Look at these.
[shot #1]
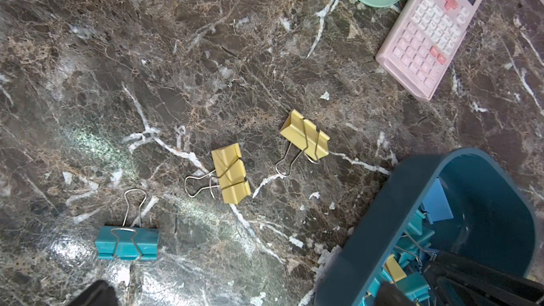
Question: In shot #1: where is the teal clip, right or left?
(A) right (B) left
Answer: B

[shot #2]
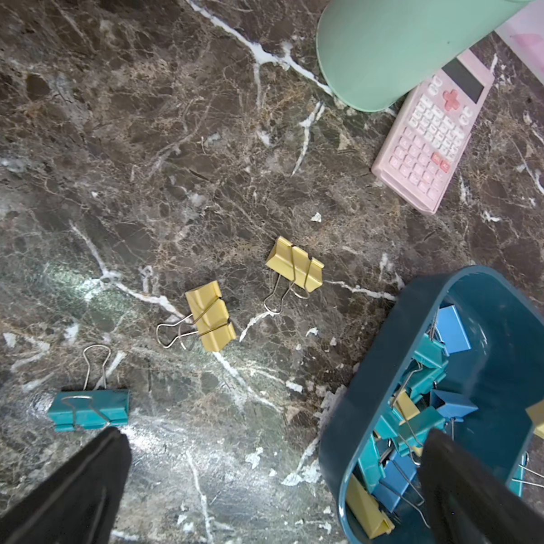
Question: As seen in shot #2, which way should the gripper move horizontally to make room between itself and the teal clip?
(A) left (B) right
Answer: A

